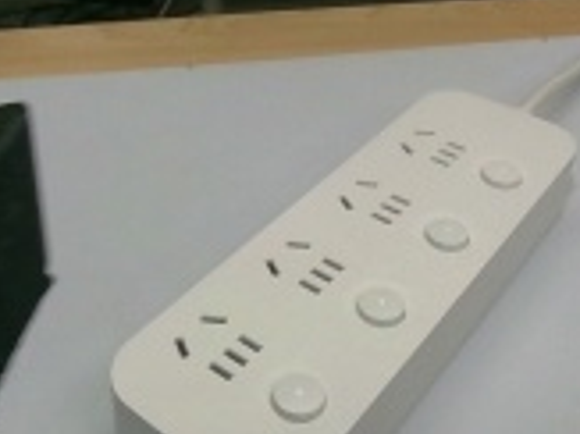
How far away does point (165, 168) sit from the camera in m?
0.346

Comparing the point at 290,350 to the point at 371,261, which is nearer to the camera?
the point at 290,350

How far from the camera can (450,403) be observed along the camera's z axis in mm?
251

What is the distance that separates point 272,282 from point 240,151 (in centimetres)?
12.2

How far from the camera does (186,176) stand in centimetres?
34.2

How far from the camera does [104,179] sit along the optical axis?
1.113 feet

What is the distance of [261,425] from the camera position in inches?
8.13

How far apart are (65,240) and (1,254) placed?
223 millimetres

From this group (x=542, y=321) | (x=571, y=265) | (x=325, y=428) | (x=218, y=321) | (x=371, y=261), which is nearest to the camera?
(x=325, y=428)

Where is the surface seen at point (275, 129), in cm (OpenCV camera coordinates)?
(-0.7, -4.2, 37.1)

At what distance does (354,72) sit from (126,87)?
121mm

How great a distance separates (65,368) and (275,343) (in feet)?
0.256

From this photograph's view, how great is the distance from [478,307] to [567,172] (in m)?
0.076

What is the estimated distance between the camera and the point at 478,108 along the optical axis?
0.329 meters

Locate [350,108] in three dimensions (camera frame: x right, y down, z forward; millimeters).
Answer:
(30, -55, 387)

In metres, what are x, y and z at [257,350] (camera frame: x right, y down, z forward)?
(-0.009, 0.039, 0.227)

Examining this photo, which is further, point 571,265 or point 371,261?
point 571,265

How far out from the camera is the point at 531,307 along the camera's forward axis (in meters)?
0.283

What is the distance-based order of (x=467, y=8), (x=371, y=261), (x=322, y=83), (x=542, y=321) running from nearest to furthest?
(x=371, y=261), (x=542, y=321), (x=322, y=83), (x=467, y=8)

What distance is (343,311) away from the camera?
239 mm

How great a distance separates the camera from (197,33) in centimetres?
48.6

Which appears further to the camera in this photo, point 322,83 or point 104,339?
point 322,83

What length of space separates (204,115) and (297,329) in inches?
6.87
